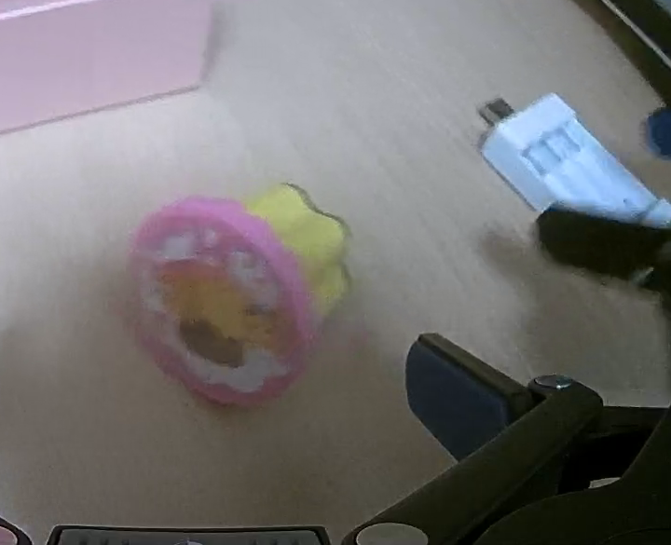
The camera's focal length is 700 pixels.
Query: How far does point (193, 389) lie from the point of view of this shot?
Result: The depth is 0.188 m.
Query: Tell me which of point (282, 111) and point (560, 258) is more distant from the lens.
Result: My answer is point (282, 111).
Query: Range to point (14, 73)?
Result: The camera is 0.197 m from point (14, 73).
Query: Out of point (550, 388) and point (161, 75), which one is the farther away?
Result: Looks like point (161, 75).
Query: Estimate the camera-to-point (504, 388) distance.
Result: Close to 0.112 m.
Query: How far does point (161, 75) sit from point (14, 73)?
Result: Best guess: 0.056 m.
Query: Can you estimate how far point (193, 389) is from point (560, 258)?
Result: About 0.108 m.
